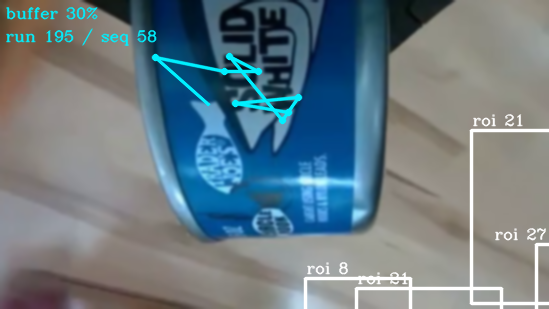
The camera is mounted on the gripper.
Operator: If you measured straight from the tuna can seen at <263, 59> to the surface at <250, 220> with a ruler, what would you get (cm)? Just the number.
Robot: 3.0
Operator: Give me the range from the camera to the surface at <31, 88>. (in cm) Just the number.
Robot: 25.7
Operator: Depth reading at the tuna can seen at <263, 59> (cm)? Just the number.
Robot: 5.5
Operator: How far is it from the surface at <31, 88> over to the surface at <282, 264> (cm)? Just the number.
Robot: 20.7
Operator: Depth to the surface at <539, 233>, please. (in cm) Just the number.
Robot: 32.9
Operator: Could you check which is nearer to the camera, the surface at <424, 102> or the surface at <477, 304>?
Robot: surface at <424, 102>
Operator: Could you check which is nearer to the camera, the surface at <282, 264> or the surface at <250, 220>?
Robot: surface at <250, 220>
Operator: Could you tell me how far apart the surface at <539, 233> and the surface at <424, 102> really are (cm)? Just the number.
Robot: 16.8
